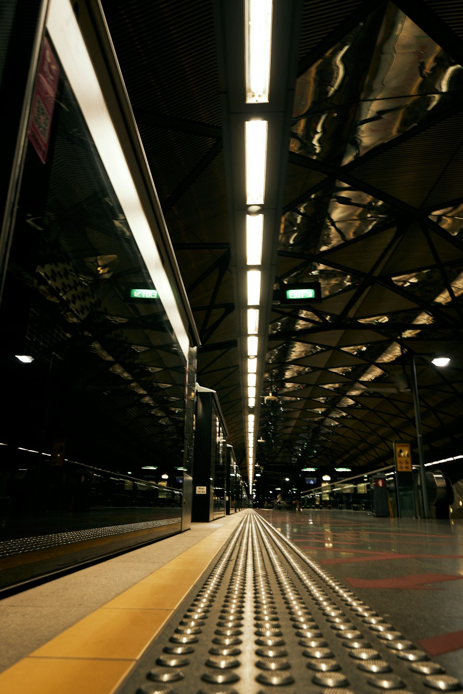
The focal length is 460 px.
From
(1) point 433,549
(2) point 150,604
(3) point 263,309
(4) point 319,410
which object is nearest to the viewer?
(2) point 150,604

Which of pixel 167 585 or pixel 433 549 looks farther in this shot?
pixel 433 549

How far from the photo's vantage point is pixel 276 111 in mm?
6137

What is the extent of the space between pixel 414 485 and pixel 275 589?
18.9m

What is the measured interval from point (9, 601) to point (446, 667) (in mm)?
1815

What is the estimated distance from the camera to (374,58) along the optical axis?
8.15 meters

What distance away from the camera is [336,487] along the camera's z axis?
121 feet

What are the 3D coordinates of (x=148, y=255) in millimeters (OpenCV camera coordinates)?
(-945, -1046, 5227)

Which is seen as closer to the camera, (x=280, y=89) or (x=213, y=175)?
(x=280, y=89)

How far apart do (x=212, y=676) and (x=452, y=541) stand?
693cm

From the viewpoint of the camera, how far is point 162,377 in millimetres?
6164

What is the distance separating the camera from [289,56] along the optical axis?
5.25 m

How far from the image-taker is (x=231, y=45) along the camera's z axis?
5156 mm

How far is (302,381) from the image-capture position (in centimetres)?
2931

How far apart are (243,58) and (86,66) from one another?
9.84ft

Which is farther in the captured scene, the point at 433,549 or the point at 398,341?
the point at 398,341

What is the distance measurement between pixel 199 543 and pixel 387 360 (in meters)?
21.8

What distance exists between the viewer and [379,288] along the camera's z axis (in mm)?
17141

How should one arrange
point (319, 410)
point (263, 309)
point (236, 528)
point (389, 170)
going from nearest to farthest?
point (236, 528) → point (389, 170) → point (263, 309) → point (319, 410)

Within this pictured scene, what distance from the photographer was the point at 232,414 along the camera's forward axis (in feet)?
118

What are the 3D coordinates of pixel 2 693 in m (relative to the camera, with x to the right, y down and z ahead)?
(-0.55, 0.83, 1.09)

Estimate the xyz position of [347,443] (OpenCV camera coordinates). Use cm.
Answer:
(1299, 1072, 5097)

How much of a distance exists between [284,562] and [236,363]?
819 inches
